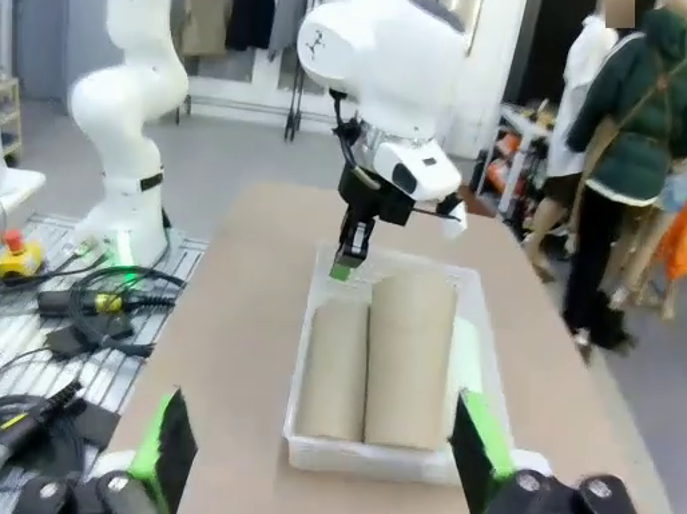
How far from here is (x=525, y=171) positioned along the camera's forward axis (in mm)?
2850

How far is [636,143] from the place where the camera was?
160.2 cm

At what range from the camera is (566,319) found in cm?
207.0

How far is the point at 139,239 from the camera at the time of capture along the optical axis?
2.807 ft

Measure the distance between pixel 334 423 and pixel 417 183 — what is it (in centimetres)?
23.7

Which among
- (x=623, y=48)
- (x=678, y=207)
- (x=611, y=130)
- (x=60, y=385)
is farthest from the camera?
(x=678, y=207)

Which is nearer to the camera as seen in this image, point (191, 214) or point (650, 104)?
point (650, 104)

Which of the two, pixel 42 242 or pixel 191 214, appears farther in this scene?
pixel 191 214

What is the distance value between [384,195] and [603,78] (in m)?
1.555

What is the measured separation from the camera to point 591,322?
2.132 metres

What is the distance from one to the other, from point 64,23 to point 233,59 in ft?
5.882

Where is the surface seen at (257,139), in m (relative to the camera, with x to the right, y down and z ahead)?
(-0.682, -0.941, 3.765)

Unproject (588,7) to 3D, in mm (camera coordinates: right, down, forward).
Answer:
(2217, -2227, 3564)

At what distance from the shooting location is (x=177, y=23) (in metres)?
3.424

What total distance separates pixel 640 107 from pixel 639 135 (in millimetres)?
113

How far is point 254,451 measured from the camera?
0.450m

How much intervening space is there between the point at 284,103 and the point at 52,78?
7.886 feet

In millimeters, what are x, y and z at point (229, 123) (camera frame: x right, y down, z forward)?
(-980, -1160, 4021)

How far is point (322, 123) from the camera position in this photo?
4.050m

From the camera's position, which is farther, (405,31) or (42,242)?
(42,242)

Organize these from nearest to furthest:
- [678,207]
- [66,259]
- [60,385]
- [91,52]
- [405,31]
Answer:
1. [405,31]
2. [60,385]
3. [66,259]
4. [678,207]
5. [91,52]

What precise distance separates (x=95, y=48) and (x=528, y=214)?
3.765 metres

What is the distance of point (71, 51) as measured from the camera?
3.636 meters
